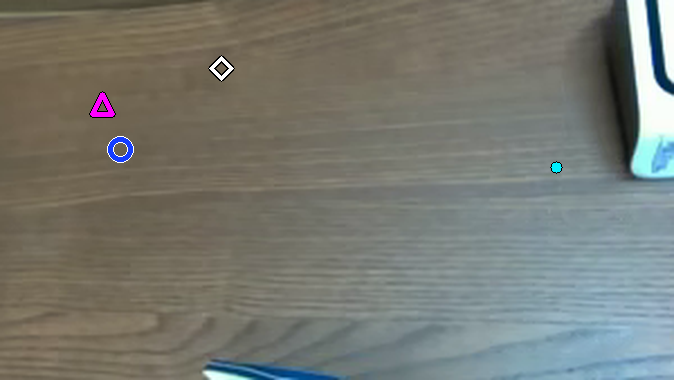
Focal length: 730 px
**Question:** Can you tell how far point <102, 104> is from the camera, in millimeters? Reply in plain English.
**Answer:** Around 561 millimeters.

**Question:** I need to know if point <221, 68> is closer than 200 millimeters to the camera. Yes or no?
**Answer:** no

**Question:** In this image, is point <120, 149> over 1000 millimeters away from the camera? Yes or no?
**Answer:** no

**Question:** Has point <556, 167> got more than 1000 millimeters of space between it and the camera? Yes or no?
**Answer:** no

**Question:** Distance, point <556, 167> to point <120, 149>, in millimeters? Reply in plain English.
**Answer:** 306 millimeters or so.

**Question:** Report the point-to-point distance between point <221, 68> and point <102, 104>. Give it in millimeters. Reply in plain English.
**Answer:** 101 millimeters

